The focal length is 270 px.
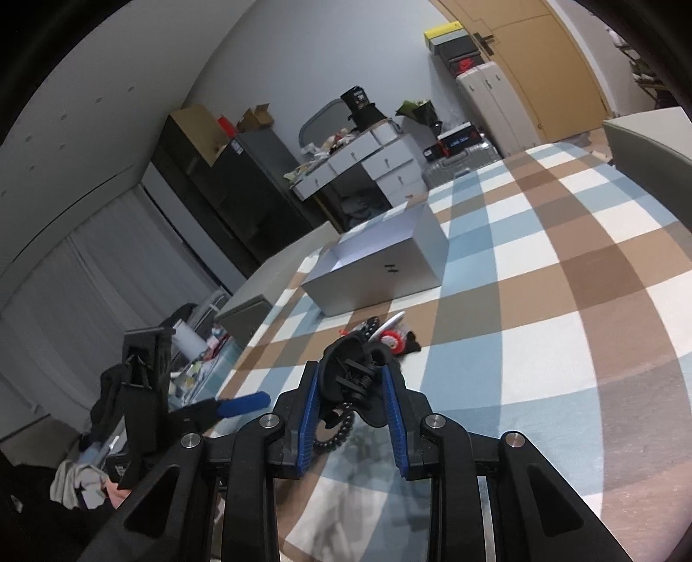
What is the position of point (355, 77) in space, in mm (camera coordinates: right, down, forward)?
(13, -1788, 1581)

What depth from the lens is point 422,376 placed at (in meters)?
0.199

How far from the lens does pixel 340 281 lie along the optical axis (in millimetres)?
330

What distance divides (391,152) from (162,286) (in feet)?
10.510

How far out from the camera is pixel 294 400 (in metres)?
0.088

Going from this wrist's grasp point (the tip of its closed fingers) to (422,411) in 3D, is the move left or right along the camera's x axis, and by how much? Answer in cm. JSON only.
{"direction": "right", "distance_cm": 2.3}

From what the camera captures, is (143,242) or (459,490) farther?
(143,242)

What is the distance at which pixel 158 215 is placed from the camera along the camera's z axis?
270.4 cm

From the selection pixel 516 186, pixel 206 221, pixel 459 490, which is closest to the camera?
pixel 459 490

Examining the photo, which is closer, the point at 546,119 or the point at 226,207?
the point at 546,119

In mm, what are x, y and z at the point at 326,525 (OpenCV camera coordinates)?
(-19, 153, 133)

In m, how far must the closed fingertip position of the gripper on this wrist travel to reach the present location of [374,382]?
0.011

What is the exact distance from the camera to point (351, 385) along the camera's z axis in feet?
0.383

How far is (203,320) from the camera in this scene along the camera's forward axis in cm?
165.7

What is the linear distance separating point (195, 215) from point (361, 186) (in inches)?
76.85

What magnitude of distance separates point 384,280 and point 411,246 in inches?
2.29

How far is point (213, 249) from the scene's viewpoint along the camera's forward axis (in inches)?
113.59

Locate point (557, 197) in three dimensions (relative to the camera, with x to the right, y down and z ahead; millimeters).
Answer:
(259, -130, 246)

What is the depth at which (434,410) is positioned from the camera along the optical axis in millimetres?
167

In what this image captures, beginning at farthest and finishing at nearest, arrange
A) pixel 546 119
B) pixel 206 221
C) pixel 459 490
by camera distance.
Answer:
pixel 206 221 > pixel 546 119 > pixel 459 490

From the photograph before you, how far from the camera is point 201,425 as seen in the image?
0.633ft

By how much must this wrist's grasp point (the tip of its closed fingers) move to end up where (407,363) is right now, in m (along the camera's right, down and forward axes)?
(0.045, 0.018, 0.092)

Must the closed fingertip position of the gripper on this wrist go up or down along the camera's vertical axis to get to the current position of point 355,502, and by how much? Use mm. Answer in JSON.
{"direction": "down", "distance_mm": 98}

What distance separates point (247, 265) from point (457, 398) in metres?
3.074

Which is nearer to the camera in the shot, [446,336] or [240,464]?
[240,464]

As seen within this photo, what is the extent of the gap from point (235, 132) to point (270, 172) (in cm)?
71.9

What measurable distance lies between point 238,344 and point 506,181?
103.2 centimetres
